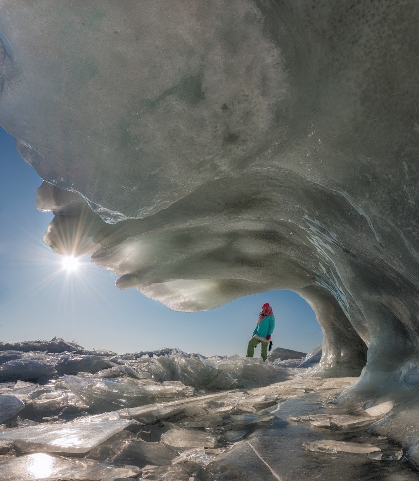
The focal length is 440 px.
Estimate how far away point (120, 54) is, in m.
3.967
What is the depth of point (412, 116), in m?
3.807
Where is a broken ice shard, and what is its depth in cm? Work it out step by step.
Pixel: (341, 446)
Opposite edges: (303, 445), (380, 450)
Span in pixels = √((380 − 303)² + (450 − 445)²) = 77 px
Physical span ≈ 59.0 cm
Depth = focal length × physical span / span in pixels = 440 × 59.0 / 77 = 337.1 cm
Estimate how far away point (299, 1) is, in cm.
395.7
